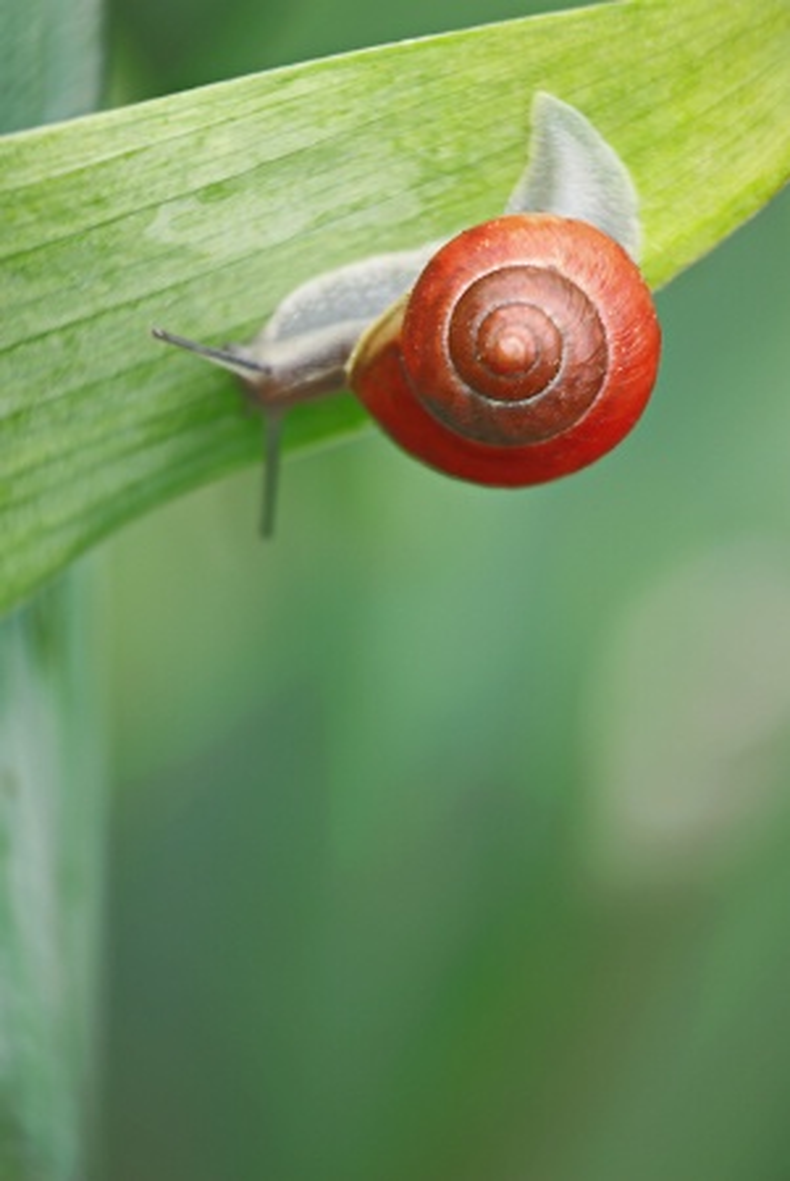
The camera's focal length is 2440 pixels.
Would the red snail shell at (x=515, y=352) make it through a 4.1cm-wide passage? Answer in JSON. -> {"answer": true}
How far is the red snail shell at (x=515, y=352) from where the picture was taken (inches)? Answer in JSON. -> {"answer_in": 6.3}
